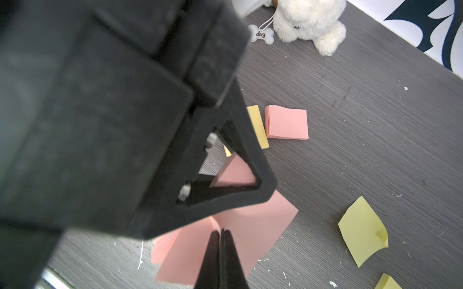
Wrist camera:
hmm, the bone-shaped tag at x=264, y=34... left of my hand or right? right
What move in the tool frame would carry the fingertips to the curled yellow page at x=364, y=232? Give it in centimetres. right: 23.0; down: 14.8; forward: 11.7
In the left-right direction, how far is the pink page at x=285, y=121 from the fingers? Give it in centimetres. right: 10.6
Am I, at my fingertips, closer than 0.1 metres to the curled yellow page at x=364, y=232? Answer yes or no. No.
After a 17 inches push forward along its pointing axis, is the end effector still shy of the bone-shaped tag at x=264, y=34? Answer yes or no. No.
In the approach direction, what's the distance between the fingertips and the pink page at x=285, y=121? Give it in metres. 0.208
